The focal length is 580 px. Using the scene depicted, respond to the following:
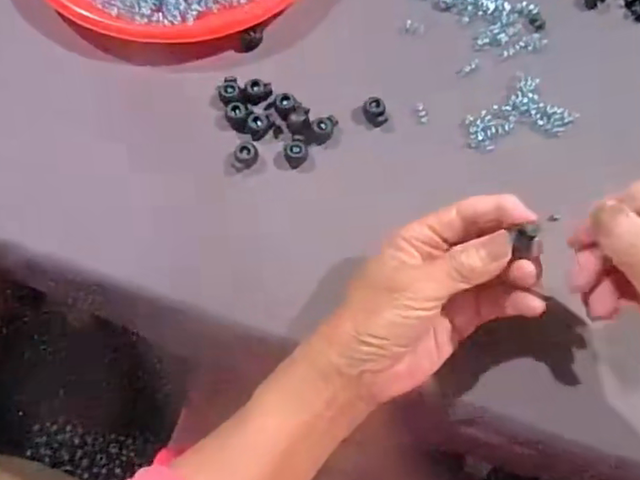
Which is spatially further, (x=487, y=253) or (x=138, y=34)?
(x=138, y=34)

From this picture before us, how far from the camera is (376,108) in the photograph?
0.39 meters

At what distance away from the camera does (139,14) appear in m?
0.40

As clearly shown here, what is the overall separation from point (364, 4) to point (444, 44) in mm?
65

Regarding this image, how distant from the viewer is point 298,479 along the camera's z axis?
312mm

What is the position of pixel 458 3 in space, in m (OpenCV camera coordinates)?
(0.100, -0.170, 0.416)

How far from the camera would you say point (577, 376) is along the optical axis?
1.143 feet

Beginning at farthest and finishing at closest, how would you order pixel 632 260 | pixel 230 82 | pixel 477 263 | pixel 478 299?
pixel 230 82 → pixel 478 299 → pixel 477 263 → pixel 632 260

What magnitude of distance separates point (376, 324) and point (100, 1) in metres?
0.30

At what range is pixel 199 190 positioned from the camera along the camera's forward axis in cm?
39.0

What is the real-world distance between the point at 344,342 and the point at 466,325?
74 mm

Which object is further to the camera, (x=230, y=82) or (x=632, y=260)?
(x=230, y=82)

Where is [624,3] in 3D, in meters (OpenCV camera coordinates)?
(0.222, -0.172, 0.422)

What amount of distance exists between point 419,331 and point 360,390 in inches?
1.80

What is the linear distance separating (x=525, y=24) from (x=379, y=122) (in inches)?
5.27

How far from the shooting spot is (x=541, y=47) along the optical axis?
41.2cm

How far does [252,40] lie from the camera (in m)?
0.40

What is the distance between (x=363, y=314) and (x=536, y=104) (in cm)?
20.2

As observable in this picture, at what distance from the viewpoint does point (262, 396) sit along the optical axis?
314 millimetres

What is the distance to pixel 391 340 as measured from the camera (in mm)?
291

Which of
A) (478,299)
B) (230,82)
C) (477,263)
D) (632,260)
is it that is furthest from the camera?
(230,82)

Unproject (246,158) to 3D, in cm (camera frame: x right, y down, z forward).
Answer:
(-4.7, -5.2, 37.3)
